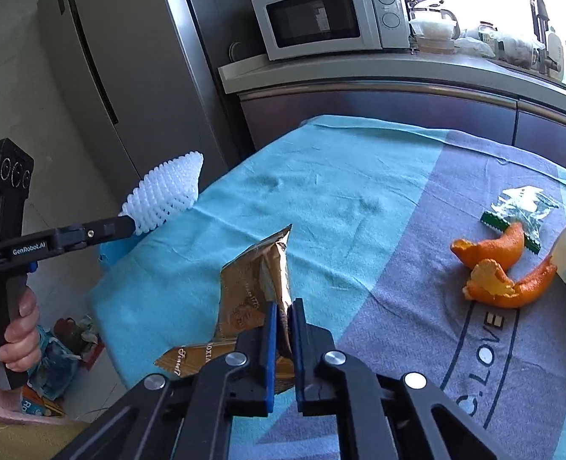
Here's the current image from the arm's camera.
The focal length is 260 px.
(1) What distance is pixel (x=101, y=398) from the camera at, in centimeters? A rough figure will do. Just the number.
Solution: 81
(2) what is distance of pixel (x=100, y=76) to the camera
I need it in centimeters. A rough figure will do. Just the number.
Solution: 66
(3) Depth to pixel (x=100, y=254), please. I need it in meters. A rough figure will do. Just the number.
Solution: 0.36
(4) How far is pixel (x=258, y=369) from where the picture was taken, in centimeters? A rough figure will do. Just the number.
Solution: 7
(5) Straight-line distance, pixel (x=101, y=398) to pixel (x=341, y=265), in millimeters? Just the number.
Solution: 1340
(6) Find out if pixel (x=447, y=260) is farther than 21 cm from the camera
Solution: No
